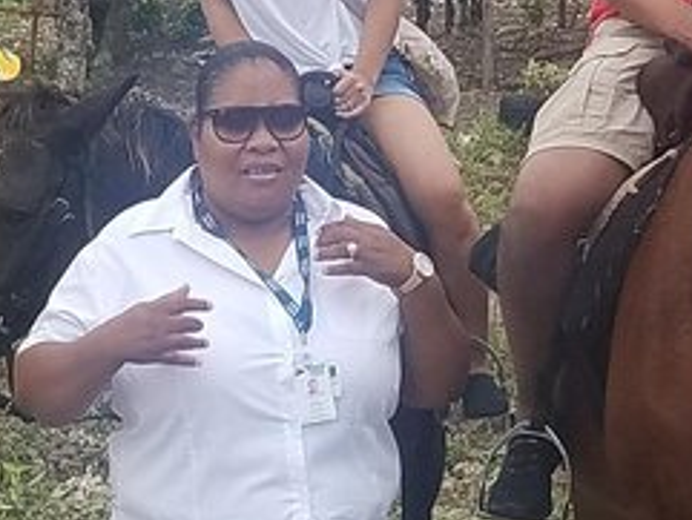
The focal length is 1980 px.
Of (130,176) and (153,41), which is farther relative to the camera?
(153,41)

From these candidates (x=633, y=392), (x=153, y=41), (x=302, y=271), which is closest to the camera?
(x=302, y=271)

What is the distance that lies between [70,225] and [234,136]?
188 centimetres

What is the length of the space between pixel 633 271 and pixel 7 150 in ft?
5.69

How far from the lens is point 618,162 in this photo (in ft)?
14.4

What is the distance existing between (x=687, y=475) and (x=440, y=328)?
0.79m

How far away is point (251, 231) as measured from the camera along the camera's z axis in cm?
332

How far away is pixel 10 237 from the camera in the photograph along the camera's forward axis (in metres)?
4.97

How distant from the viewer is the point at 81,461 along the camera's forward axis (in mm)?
7973

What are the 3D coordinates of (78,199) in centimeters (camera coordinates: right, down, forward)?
(-69, -16, 509)

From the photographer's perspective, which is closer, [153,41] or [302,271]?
[302,271]

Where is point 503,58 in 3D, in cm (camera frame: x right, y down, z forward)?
(137, -174, 1713)

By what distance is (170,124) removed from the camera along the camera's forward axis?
205 inches

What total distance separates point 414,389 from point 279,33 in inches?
72.3

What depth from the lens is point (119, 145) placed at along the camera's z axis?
16.9 ft

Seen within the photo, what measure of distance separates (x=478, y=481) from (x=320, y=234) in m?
4.41

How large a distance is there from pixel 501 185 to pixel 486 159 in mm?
661

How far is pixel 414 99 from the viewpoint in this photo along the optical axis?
17.1 ft

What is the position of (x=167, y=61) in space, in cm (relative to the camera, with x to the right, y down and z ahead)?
(-145, -161, 1598)

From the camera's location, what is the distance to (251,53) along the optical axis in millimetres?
3329

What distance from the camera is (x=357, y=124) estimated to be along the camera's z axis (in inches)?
201

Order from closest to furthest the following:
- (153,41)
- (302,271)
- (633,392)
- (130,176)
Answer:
(302,271) → (633,392) → (130,176) → (153,41)

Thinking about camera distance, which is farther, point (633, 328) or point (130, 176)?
point (130, 176)
